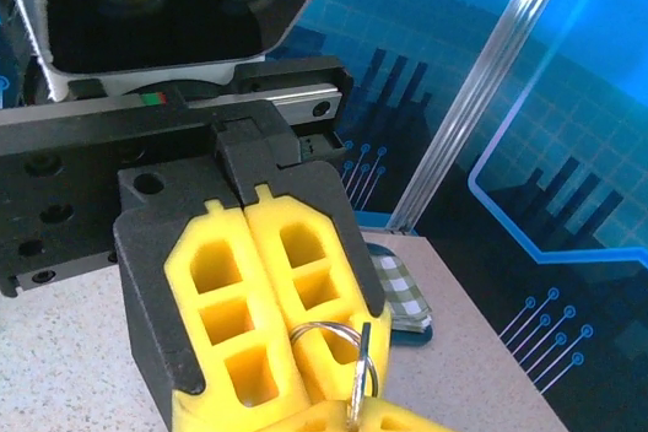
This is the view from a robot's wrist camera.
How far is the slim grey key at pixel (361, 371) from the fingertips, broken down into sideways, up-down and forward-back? right 0.2cm, then up 1.4cm, then back 0.1cm
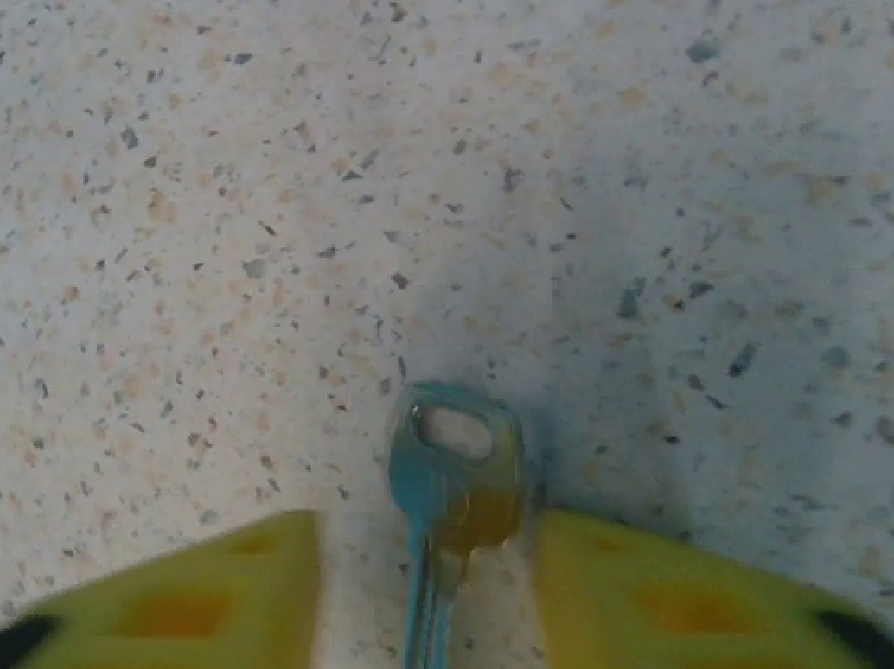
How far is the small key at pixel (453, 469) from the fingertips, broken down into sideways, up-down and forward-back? right 0.3cm, then up 0.6cm, then forward 0.9cm
